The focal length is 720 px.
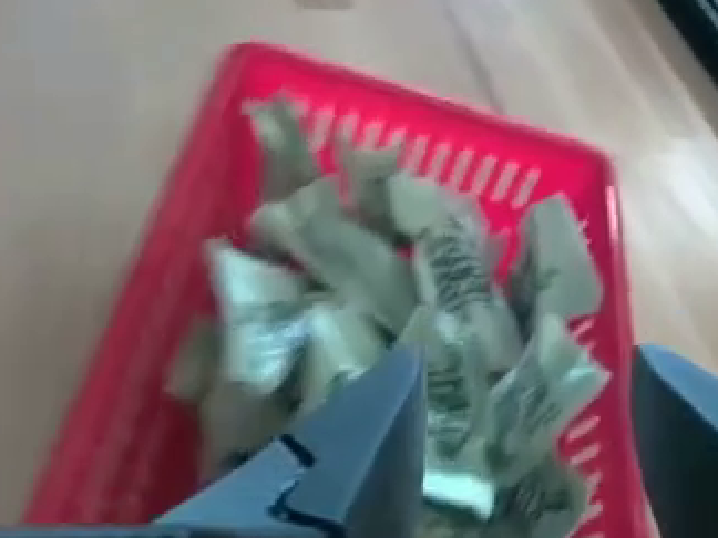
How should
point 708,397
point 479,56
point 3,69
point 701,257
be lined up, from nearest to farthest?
point 708,397 → point 3,69 → point 701,257 → point 479,56

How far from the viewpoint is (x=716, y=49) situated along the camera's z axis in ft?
1.132

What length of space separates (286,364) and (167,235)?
3.8cm

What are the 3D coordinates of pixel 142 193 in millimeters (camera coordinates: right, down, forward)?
(-64, -23, 232)

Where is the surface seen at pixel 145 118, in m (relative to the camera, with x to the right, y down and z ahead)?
(-0.068, -0.049, 0.250)

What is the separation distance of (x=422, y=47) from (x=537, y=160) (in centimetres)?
12.0

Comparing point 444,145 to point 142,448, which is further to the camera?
point 444,145

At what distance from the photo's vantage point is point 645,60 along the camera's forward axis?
1.117ft

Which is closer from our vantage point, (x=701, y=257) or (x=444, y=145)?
(x=444, y=145)

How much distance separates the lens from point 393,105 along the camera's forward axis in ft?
0.654

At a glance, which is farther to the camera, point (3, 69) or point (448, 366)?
point (3, 69)

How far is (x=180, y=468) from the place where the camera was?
17.5 cm

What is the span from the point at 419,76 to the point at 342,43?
34 mm

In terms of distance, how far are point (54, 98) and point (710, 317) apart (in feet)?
0.779

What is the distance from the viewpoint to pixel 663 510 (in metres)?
0.088

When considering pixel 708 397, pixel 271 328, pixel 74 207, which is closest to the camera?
pixel 708 397

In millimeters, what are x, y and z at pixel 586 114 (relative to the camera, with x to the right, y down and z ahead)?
(99, -68, 305)

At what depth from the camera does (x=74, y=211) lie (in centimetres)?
22.4

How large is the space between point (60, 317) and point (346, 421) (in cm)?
14.6

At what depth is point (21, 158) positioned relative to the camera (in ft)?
0.756

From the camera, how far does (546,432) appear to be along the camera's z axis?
0.505ft

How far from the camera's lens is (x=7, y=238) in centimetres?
21.5
